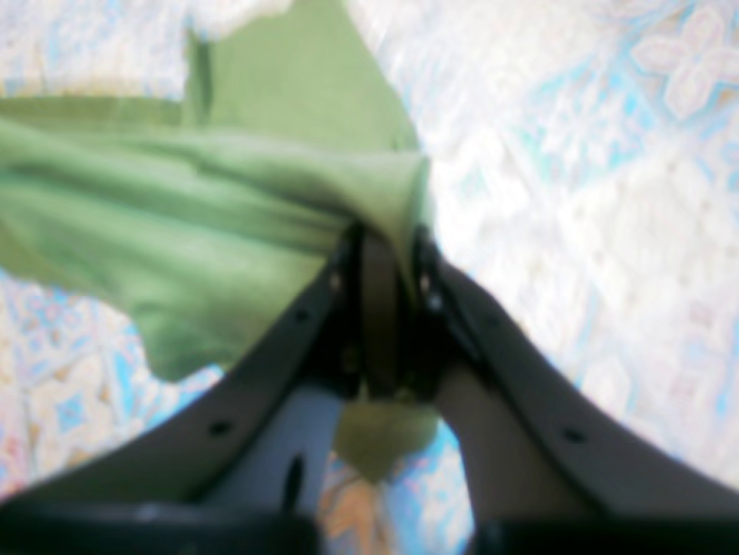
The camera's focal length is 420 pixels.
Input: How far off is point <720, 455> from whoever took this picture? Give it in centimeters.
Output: It's 23.3 cm away.
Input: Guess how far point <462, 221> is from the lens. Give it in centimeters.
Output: Approximately 30.0 cm.
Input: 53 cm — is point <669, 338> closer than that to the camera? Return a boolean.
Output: true
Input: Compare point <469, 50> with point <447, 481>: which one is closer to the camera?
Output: Point <447, 481> sits closer.
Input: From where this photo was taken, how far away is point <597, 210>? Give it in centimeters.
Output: The depth is 27.8 cm.
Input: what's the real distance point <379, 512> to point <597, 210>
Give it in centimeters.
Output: Somewhere around 24.9 cm.
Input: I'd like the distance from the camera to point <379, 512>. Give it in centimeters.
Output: Maybe 27.5 cm.
